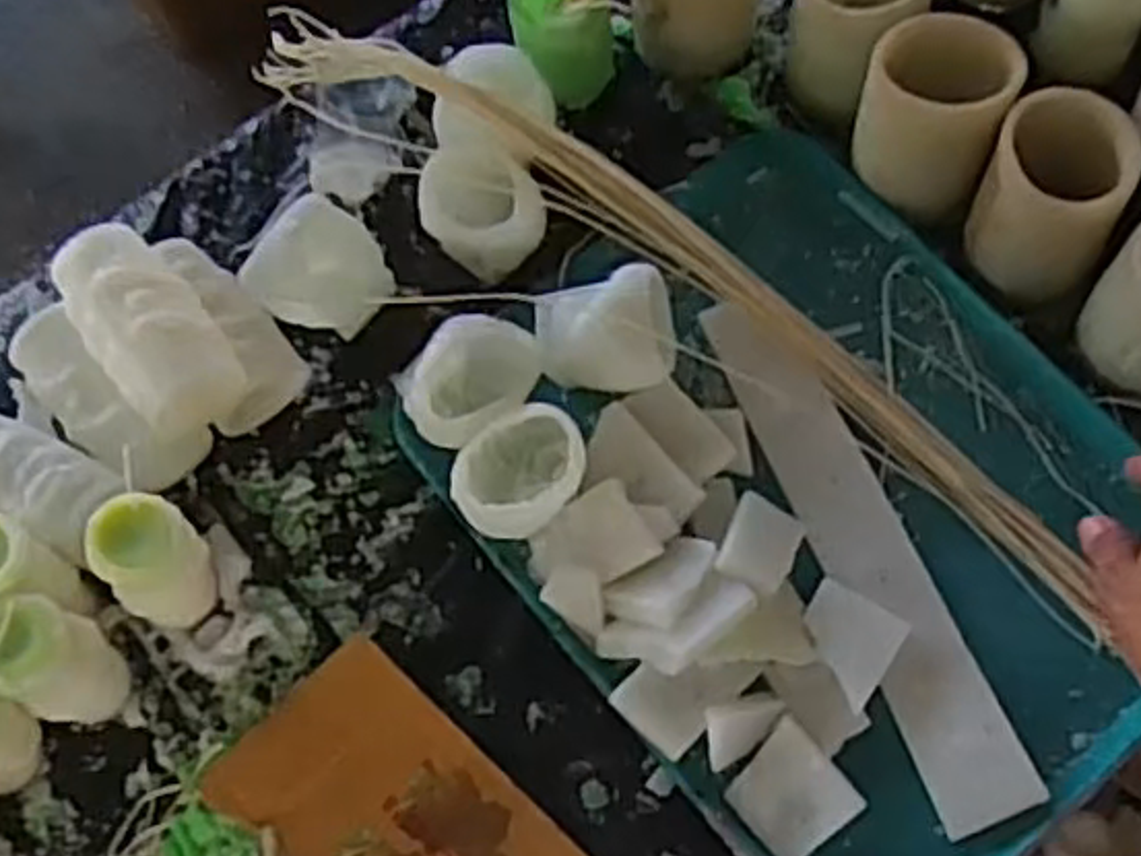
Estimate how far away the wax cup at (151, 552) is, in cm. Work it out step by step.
Edges: (102, 503), (206, 618)
Actual size ≈ 8.7 cm
Size in the image = √((206 − 102)² + (618 − 503)²) = 155 px
Focal length ≈ 1240 px
Depth = focal length × actual size / size in the image = 1240 × 8.7 / 155 = 69.6 cm
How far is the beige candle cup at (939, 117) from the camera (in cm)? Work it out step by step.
Edges: (976, 16), (885, 202)
Actual size ≈ 13.2 cm
Size in the image = √((976 − 885)² + (202 − 16)²) = 207 px
Depth = focal length × actual size / size in the image = 1240 × 13.2 / 207 = 79.1 cm
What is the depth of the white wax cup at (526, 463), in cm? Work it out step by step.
Edges: (467, 522), (575, 421)
Actual size ≈ 8.6 cm
Size in the image = √((575 − 467)² + (522 − 421)²) = 148 px
Depth = focal length × actual size / size in the image = 1240 × 8.6 / 148 = 72.1 cm
